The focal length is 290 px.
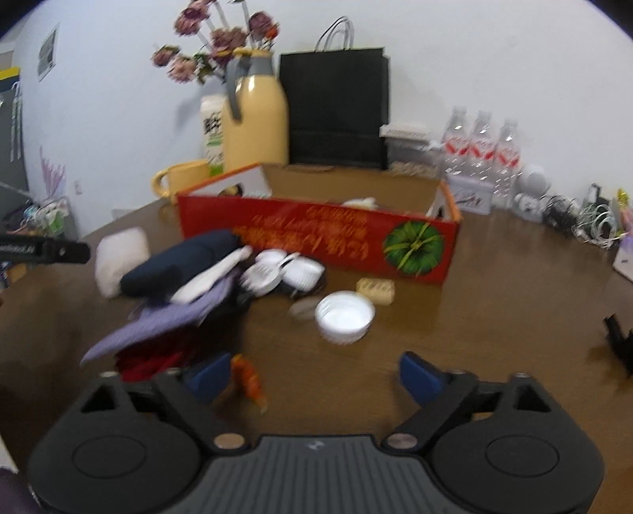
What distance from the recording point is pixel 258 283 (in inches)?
10.11

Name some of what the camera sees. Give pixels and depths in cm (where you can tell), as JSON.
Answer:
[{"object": "red cardboard box", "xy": [317, 237], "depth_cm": 29.5}, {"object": "black clip", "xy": [619, 336]}, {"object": "beige block", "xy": [376, 291], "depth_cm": 25.4}, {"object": "white cap", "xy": [344, 316], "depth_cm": 21.3}, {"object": "purple cloth", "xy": [166, 324], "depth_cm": 14.1}]

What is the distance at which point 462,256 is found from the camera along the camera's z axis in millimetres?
347

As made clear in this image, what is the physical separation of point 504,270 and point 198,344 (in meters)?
0.349

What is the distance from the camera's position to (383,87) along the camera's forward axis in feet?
1.593

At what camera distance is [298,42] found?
1.873 ft

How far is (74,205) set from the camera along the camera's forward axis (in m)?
1.262

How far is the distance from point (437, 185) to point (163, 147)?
36.73 inches

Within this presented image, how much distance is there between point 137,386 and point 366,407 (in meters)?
0.130

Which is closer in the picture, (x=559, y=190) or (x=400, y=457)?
(x=400, y=457)

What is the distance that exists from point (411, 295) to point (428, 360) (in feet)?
0.275

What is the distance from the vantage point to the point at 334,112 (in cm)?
55.5

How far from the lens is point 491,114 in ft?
1.629

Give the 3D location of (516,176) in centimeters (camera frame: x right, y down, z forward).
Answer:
(45.4, -24.8, 52.4)

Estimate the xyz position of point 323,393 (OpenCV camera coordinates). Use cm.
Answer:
(0.4, 6.8, 17.6)

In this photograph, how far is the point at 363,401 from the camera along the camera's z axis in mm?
170

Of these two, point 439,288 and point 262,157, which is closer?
point 439,288
